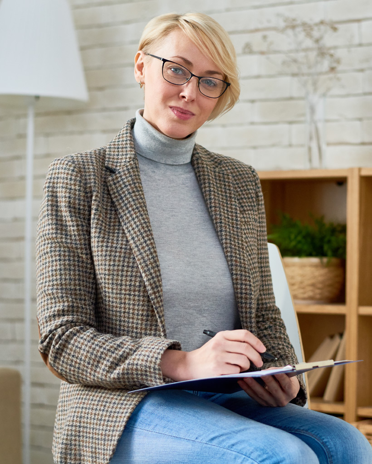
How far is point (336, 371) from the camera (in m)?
2.555
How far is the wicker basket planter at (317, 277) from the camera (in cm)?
256.1
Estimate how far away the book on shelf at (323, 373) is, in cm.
261.7
